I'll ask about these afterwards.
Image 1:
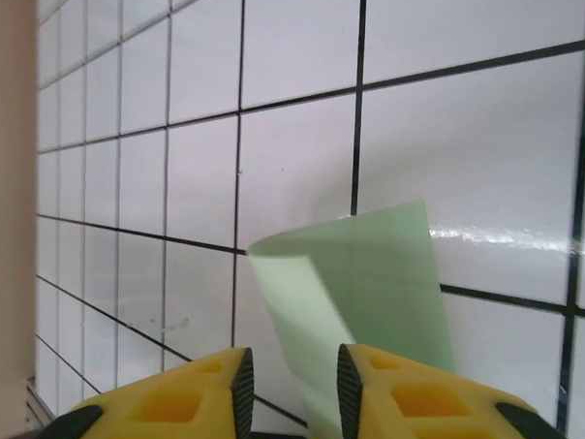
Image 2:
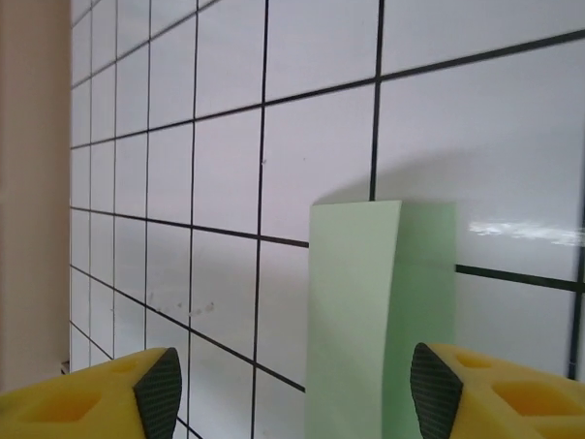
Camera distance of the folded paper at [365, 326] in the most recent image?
0.225 m.
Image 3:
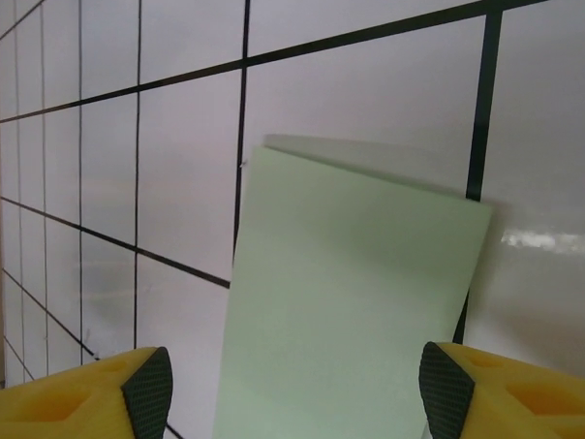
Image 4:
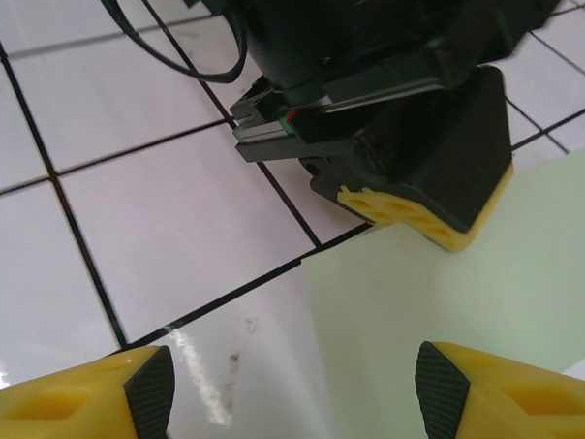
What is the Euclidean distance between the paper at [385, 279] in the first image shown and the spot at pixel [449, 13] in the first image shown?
0.129 m.
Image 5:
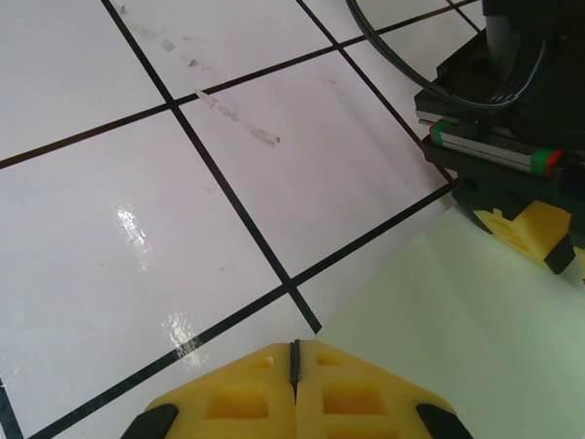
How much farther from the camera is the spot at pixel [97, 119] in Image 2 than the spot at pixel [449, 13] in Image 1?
0.368 m.
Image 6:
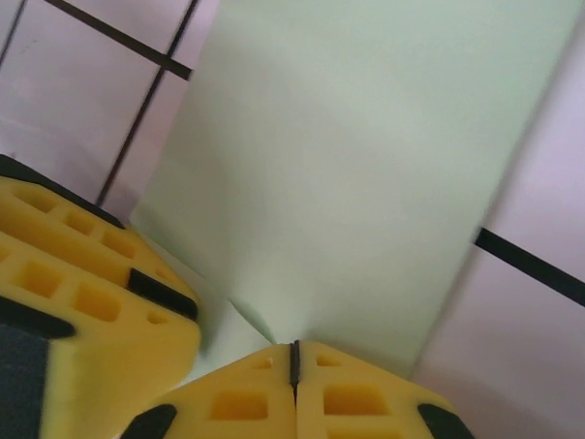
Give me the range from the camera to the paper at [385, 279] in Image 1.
0.198 m.
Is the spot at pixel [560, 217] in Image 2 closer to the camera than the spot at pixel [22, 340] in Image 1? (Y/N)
Y.
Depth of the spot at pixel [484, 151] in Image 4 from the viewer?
0.126 m.
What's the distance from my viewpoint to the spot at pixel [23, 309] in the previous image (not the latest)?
0.129 m.
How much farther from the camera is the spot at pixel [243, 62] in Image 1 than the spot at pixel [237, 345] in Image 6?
0.166 m.
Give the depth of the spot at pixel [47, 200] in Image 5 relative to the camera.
0.146 m.
